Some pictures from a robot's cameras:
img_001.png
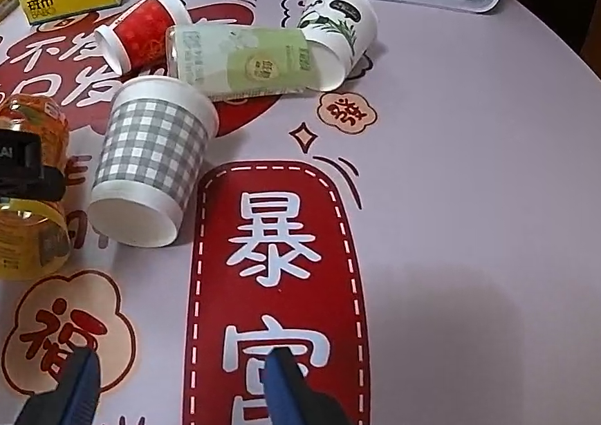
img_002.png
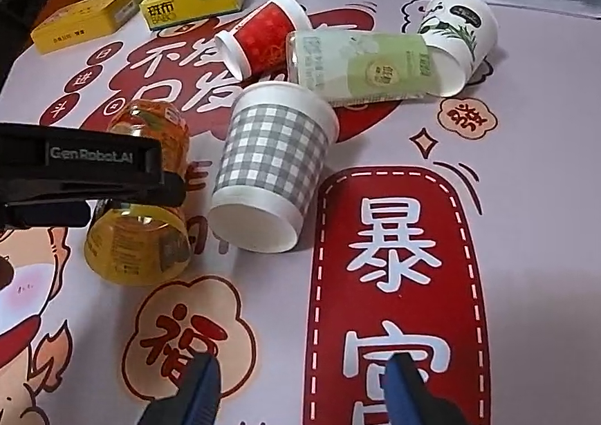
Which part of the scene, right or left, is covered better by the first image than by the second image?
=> right
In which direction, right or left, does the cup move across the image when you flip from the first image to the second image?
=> right
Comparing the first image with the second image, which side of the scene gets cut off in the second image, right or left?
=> right
